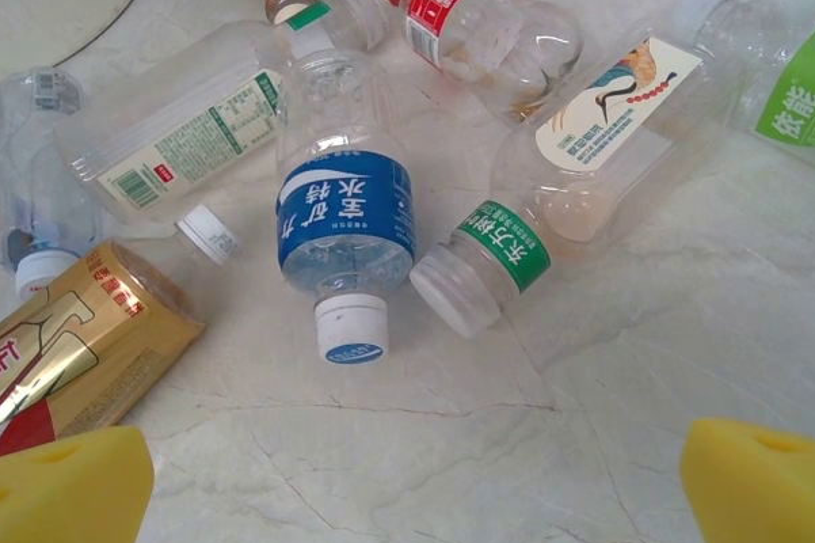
For a viewer looking at a mirror reflection of this photo, which item sits on the left-hand side, the white-label bottle at x=181, y=139 or the green-label bottle at x=798, y=91? Answer: the green-label bottle
Going by the picture, should the green-collared bottle at x=574, y=179 be shifted left or right to make it more off-centre? Answer: right
Which side of the gold-label bottle at x=58, y=342 is the midpoint between the green-label bottle at x=798, y=91 and the gold-label bottle at x=58, y=342, right or left? Answer: right
If we cropped this photo down to only its left half, would the white-label bottle at x=181, y=139 still be in it? Answer: yes
Which side of the frame, left or right, is free of the green-collared bottle at x=574, y=179? Answer: left
